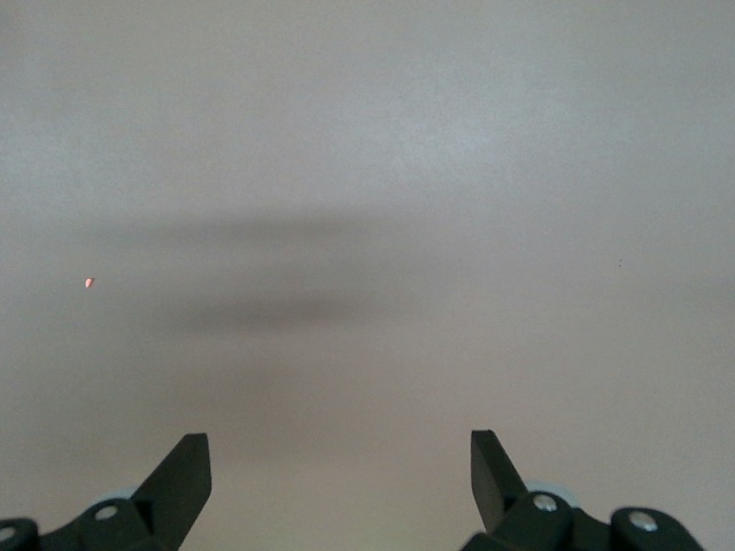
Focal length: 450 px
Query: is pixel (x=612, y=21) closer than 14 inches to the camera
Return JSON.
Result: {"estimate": false}
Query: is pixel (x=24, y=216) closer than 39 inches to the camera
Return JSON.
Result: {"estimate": true}
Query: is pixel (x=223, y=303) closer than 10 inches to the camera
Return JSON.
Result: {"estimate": false}
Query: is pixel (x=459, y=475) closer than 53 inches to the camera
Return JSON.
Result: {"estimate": true}
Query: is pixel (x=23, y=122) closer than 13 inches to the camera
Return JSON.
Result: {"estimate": false}
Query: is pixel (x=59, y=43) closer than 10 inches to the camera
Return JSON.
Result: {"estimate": false}
